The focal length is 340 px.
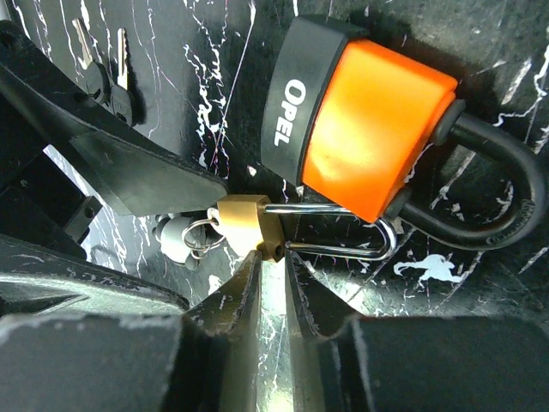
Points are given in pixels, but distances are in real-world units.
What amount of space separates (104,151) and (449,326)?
0.16 m

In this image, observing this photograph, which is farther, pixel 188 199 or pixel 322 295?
pixel 188 199

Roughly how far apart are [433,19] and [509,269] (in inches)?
2.68

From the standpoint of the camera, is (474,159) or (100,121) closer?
(474,159)

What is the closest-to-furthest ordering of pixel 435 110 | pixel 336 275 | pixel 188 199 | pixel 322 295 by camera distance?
pixel 435 110 → pixel 322 295 → pixel 336 275 → pixel 188 199

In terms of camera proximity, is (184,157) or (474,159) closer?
(474,159)

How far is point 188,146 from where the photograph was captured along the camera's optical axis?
0.17 m

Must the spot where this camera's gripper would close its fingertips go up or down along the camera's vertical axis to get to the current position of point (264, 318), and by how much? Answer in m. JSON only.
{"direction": "down", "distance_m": 0.042}

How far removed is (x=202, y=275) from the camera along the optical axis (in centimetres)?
22.4

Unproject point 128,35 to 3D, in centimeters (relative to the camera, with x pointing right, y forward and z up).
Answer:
(-7.8, 17.4, 9.1)

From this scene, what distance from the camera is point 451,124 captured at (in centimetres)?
7.5

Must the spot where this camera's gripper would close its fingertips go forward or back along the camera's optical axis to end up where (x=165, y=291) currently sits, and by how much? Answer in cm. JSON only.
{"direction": "back", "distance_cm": 3.4}

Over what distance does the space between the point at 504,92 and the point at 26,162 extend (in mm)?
181

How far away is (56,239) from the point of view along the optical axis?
157 mm

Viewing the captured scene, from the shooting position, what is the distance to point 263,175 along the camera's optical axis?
0.14 meters

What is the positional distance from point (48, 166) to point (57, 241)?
0.141 feet

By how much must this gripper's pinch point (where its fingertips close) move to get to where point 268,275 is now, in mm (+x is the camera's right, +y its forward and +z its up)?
(-3, 22, -14)

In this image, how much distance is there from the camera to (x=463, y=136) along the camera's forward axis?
0.250 feet

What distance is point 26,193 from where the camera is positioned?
15.9cm

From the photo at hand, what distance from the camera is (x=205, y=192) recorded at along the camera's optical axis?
0.523 feet

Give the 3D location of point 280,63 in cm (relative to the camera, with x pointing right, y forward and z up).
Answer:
(0.1, 8.6, 3.8)

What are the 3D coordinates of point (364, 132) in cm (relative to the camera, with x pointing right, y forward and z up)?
(2.1, 8.1, 1.8)

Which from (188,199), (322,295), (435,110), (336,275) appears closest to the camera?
(435,110)

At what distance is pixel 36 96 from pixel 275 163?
0.353 feet

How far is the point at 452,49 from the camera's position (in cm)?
8.0

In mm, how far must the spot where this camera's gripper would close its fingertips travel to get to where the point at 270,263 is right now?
18

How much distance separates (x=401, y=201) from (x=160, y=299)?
82 millimetres
